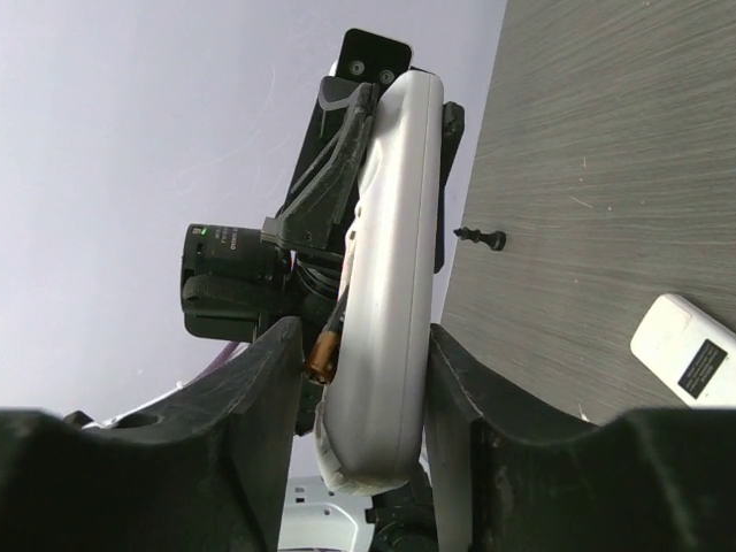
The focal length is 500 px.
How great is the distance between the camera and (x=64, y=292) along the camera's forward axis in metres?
0.682

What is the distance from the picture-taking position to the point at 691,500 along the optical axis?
0.031 meters

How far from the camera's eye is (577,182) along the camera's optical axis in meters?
0.493

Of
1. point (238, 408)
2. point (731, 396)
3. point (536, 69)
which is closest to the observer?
point (238, 408)

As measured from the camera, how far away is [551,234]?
519 mm

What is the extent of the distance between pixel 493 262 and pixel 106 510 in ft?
1.988

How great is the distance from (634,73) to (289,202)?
38.5 cm

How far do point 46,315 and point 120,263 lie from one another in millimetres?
120

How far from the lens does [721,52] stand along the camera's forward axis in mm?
364

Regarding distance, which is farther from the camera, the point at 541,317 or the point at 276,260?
the point at 541,317

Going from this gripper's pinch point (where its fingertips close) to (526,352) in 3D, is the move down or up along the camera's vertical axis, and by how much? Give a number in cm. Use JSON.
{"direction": "down", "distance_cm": 6.4}

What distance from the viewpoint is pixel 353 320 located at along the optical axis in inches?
5.08

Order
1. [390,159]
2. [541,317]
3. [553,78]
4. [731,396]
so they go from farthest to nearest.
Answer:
[553,78]
[541,317]
[731,396]
[390,159]

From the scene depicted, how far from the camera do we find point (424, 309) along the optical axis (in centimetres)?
12.4

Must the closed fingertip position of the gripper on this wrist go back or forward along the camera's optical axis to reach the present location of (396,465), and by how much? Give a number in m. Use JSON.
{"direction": "back", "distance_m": 0.041}

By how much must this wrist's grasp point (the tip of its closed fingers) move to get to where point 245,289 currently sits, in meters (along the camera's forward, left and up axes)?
(0.160, 0.073, 0.009)

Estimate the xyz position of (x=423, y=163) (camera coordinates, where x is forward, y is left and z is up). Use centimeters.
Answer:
(14.5, -1.6, 3.3)

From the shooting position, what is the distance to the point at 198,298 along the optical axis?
309 mm

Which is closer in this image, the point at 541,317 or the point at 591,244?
the point at 591,244

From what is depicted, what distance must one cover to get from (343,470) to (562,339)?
41.1 centimetres

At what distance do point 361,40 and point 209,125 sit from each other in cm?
48.1

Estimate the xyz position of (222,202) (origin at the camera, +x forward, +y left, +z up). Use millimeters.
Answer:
(722, 211, 106)

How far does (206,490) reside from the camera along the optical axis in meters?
0.058

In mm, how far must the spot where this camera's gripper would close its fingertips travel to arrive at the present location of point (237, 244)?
186

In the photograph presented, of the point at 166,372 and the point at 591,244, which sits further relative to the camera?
the point at 166,372

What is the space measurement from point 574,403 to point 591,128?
266 mm

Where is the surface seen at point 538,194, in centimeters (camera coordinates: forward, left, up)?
(55.6, -19.1, 9.1)
